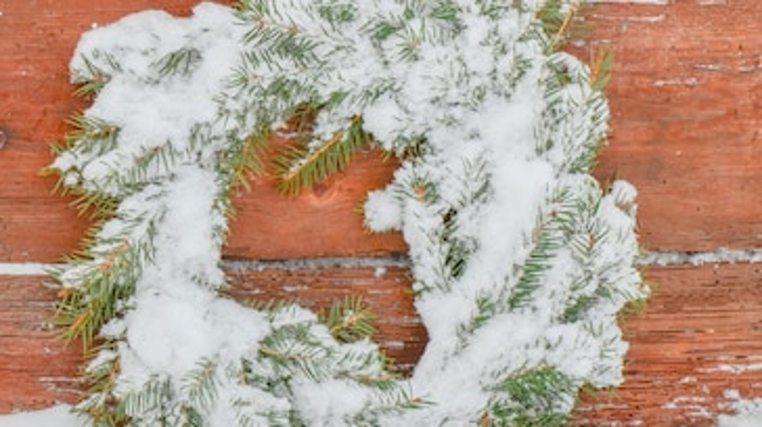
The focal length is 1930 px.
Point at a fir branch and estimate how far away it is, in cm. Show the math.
Pixel: (319, 158)
Edges: (277, 183), (365, 132)
Apparent size = √((365 - 277)² + (183 - 132)²) = 102 px
Physical size ≈ 6.8 cm
Depth = focal length · physical size / apparent size = 1930 · 6.8 / 102 = 128.7 cm
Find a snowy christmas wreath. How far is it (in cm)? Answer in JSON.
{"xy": [442, 193], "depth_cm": 129.4}
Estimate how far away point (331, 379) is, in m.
1.30
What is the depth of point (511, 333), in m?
1.29
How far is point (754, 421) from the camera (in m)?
1.37
